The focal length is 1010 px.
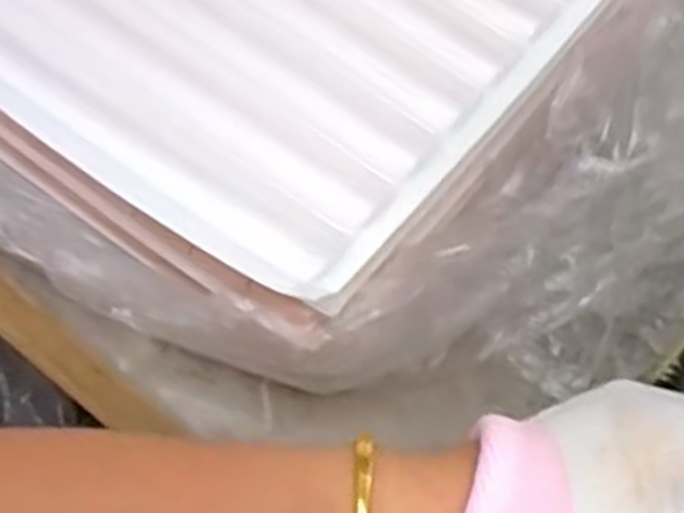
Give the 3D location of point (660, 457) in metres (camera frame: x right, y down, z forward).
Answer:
(0.096, 0.060, 0.296)

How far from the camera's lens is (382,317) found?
0.418 m

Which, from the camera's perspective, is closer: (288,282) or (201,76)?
(288,282)

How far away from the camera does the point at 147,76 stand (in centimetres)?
45.6

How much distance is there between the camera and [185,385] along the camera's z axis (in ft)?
1.647

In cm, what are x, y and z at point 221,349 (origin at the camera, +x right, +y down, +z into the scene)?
(-4.9, 3.8, 42.1)

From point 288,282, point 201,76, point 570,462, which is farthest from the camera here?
point 201,76

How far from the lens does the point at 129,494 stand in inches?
12.84

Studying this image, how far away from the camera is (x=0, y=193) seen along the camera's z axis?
1.621ft

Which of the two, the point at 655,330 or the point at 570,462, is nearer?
the point at 570,462

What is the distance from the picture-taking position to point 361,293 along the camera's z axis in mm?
410

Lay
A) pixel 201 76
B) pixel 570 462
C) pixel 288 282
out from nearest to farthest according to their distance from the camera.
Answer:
pixel 570 462 → pixel 288 282 → pixel 201 76

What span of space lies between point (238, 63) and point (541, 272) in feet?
0.548

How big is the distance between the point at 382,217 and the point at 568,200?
0.081m

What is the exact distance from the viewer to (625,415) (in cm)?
30.4

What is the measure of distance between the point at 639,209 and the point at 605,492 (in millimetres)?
201

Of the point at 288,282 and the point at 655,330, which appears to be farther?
the point at 655,330

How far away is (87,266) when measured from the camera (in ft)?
1.547

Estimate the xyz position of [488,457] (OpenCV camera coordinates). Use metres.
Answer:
(0.045, 0.061, 0.303)

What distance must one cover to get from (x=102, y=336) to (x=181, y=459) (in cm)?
20.2

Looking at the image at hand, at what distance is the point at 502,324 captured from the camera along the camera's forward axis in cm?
46.7

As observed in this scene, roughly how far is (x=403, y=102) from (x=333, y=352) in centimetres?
11.3

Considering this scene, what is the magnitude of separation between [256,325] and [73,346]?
0.122 meters
